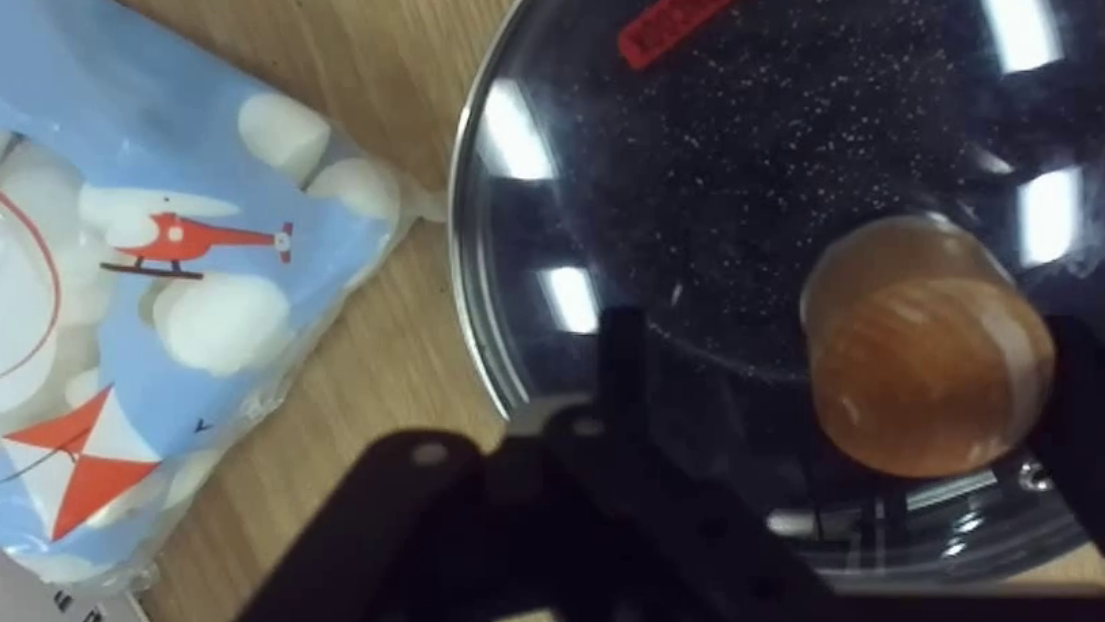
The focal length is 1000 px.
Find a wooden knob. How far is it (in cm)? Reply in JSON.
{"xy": [931, 369], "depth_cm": 14.0}
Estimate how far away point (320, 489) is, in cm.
32.1
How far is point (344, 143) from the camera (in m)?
0.255
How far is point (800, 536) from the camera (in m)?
0.212
